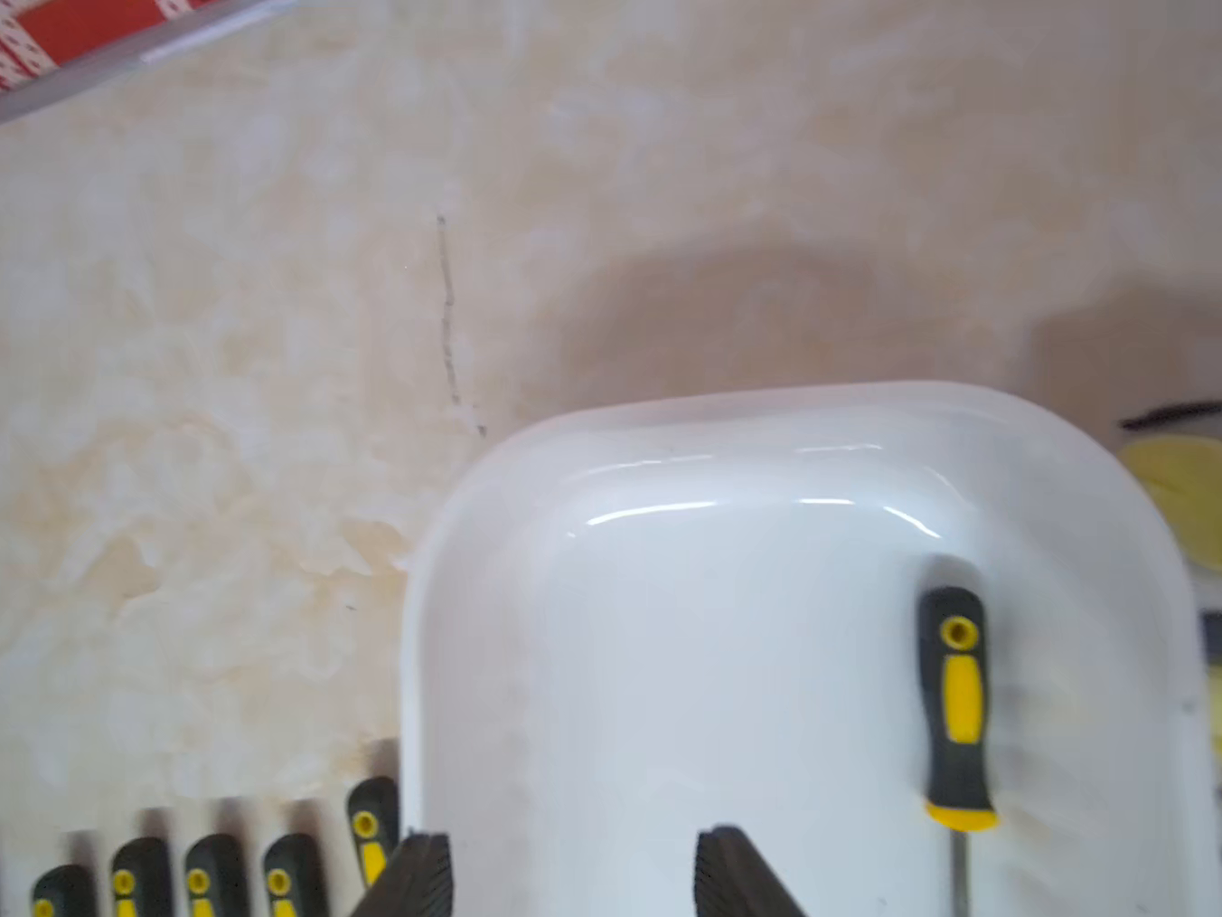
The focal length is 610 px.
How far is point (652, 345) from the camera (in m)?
0.205
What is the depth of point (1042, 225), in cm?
18.2
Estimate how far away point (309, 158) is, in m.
0.240
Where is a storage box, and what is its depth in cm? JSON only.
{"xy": [725, 660], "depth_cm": 19.0}
